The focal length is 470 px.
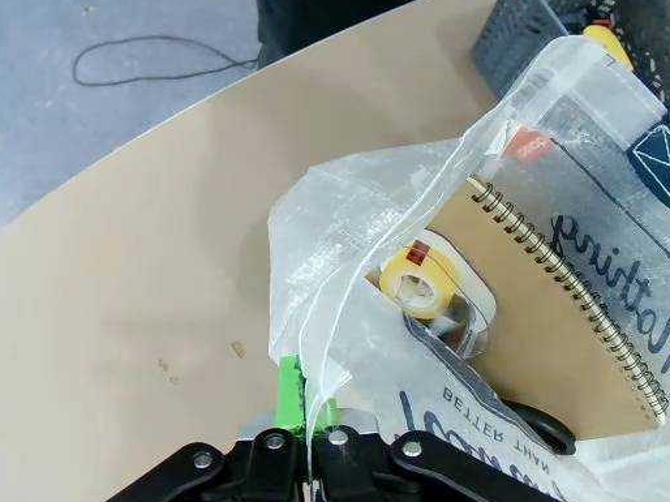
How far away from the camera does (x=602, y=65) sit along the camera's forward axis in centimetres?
15.5

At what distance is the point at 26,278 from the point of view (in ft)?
1.093

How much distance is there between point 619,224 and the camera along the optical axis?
0.713 ft

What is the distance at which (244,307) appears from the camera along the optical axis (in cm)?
35.3

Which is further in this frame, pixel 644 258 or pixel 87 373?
pixel 87 373

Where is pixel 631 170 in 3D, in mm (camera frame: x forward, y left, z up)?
(188, -138, 38)

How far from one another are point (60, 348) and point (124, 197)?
13.3cm

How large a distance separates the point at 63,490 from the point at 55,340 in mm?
127

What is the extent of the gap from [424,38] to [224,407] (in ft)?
1.204

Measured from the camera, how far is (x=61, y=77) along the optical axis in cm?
127.8

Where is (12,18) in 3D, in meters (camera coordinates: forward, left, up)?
(1.300, 1.180, 0.863)

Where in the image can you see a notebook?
[565,321]

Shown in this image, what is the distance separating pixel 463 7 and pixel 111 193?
376 millimetres

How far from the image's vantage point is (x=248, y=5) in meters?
1.388

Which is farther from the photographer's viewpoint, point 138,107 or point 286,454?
point 138,107

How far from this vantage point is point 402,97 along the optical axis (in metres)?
0.397

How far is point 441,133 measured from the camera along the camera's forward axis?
15.60 inches

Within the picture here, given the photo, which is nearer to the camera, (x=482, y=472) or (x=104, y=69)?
(x=482, y=472)
